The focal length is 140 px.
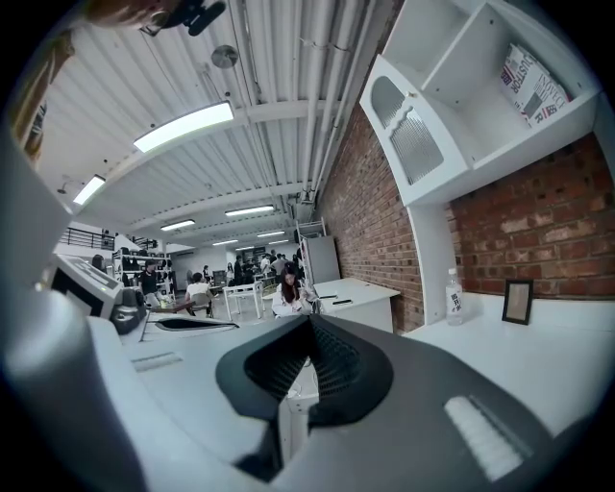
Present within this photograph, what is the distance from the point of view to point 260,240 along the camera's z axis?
3.80 m

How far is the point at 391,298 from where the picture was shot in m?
1.12

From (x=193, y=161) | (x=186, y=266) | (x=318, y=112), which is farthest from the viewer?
(x=186, y=266)

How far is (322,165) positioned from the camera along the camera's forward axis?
196.0 cm

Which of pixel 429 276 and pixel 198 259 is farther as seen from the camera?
pixel 198 259

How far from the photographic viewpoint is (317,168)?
201.1 cm

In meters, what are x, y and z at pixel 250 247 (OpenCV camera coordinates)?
(-1.618, 0.076, 3.764)

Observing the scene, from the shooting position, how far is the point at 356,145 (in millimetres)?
1242

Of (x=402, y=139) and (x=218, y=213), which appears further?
(x=218, y=213)

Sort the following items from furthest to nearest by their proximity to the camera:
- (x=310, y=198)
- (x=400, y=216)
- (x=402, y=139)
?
(x=310, y=198), (x=400, y=216), (x=402, y=139)

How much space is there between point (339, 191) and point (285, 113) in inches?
46.58

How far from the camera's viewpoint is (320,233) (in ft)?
10.30

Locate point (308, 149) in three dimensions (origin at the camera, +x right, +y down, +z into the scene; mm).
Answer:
(-12, -1179, 1603)

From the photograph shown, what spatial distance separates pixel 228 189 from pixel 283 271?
7.480 feet

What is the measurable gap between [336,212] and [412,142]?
187.8 centimetres

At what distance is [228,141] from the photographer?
1.57 meters

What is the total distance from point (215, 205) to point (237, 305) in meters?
2.38

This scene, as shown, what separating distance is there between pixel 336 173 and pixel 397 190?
1246 mm

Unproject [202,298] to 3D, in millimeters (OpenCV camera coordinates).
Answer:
(-2144, 1071, 2401)

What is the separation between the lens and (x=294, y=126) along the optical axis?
1581 millimetres

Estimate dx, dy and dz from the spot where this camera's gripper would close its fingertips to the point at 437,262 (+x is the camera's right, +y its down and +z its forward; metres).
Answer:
(0.520, 0.020, 0.362)

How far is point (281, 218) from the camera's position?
146.38 inches

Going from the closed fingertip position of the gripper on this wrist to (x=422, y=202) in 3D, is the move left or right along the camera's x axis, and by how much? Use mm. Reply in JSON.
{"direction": "right", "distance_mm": 437}

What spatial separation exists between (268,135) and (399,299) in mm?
2406

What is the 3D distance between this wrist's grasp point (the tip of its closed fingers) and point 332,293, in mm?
1344

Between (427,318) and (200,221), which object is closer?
(427,318)

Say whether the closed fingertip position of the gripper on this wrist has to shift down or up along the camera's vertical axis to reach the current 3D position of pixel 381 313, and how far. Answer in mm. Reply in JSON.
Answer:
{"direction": "down", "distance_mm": 464}
